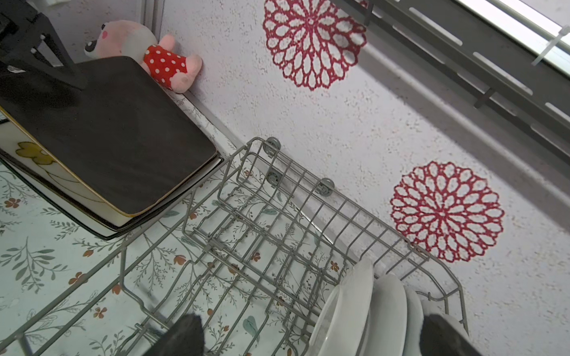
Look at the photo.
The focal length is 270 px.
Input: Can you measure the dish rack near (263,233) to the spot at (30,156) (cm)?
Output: 31.5cm
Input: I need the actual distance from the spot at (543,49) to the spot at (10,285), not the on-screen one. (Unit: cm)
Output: 61.7cm
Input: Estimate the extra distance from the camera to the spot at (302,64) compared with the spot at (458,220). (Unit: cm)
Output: 7.8cm
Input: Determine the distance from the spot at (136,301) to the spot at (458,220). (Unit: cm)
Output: 46.0cm
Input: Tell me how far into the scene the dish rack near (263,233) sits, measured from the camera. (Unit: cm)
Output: 46.9cm
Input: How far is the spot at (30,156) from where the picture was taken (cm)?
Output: 37.0cm
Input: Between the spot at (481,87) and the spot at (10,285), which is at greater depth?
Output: The spot at (10,285)
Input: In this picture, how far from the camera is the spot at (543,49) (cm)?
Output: 26.9cm
